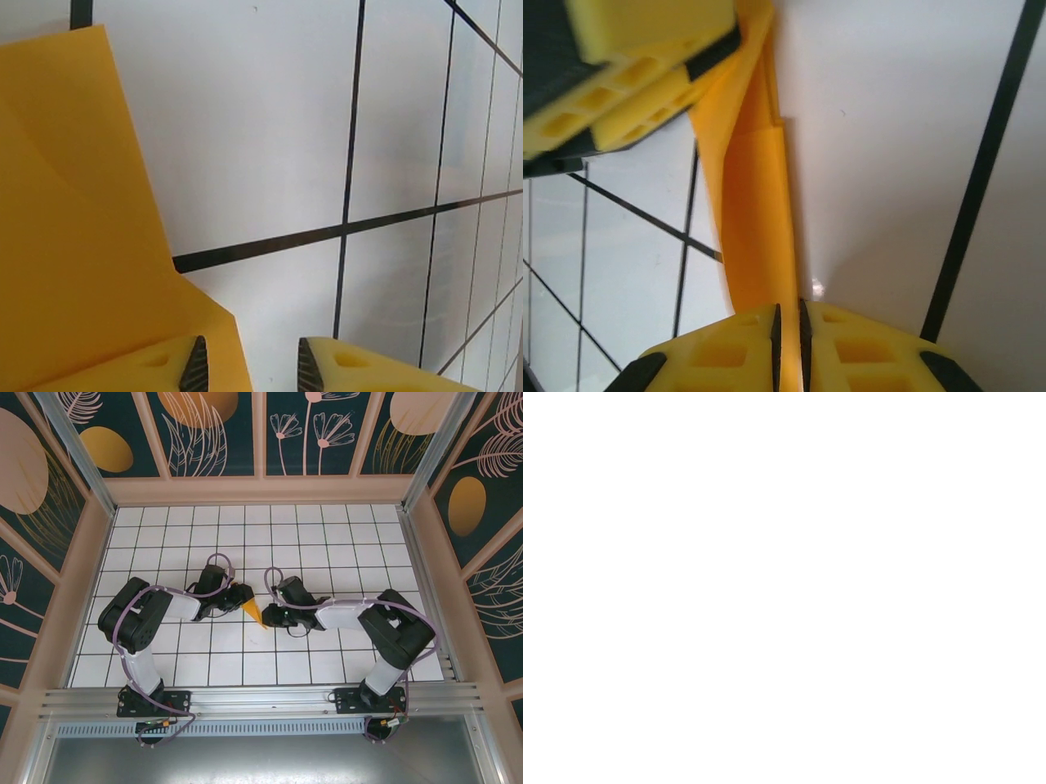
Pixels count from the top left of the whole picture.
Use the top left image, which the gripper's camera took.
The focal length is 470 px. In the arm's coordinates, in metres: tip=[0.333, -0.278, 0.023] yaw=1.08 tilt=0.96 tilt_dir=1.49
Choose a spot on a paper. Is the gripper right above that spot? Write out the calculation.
Paper: pixel (9, 233)
Where the gripper would land: (205, 339)
Offset right in the picture ≈ -0.041 m
Offset up in the picture ≈ 0.032 m
Picture right, in the arm's axes = (cos(yaw), sin(yaw)) = (cos(1.08), sin(1.08)) = (0.471, 0.882)
Picture up, in the arm's axes = (-sin(yaw), cos(yaw)) = (-0.882, 0.471)
Move = offset right * picture right + offset up * picture up = -0.041 * (0.471, 0.882) + 0.032 * (-0.882, 0.471) = (-0.048, -0.021) m
Target = tip + move = (0.333, -0.278) + (-0.048, -0.021) = (0.285, -0.299) m
Distance to move = sqrt((-0.048)^2 + (-0.021)^2) = 0.052 m
Lined up (within 0.02 m)? 0.052 >= 0.02, so no
